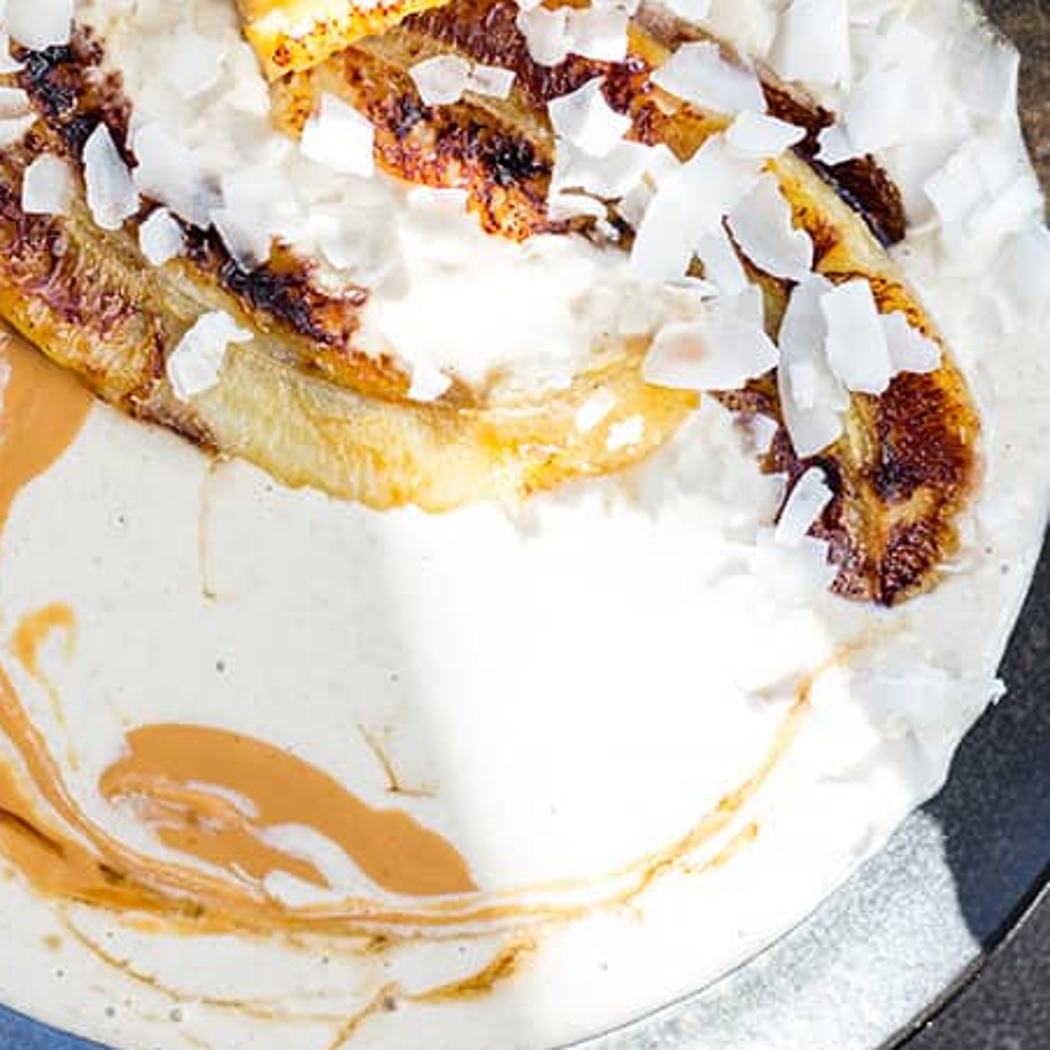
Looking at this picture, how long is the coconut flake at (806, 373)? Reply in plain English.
It comes to about 0.9 inches.
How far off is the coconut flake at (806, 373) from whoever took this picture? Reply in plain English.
I'd estimate 19.4 inches.
